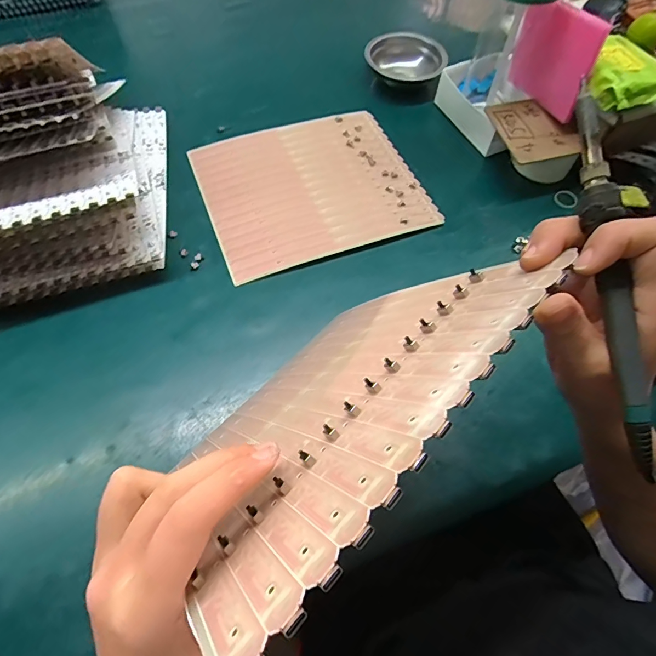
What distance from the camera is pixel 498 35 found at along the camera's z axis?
598mm

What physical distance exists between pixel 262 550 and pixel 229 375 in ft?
0.910

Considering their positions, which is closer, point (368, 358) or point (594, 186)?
point (594, 186)

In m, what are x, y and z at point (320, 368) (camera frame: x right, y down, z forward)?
(-0.006, 0.032, 0.320)

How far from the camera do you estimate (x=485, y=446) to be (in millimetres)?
399

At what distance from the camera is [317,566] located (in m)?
0.141

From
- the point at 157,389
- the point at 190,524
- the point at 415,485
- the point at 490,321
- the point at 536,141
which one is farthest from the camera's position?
the point at 536,141

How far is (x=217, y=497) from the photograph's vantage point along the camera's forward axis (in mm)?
166

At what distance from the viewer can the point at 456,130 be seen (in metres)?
0.674

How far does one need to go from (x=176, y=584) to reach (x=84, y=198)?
1.347 ft

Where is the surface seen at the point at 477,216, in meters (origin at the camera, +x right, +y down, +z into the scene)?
(0.204, -0.151, 0.566)

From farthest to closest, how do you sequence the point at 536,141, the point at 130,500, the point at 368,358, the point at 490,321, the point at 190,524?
the point at 536,141 → the point at 368,358 → the point at 490,321 → the point at 130,500 → the point at 190,524

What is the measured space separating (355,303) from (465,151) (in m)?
0.361

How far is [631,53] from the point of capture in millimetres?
535

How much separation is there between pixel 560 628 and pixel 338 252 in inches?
16.28

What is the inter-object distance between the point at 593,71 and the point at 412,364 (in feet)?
1.840

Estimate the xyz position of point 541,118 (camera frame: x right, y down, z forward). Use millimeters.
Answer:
(301, -294, 590)

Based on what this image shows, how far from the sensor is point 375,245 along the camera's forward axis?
0.521m

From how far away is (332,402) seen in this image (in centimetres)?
24.5

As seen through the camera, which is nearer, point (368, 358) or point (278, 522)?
point (278, 522)

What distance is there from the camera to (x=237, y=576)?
0.162m

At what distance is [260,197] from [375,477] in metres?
0.479

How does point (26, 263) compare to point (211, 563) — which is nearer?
point (211, 563)
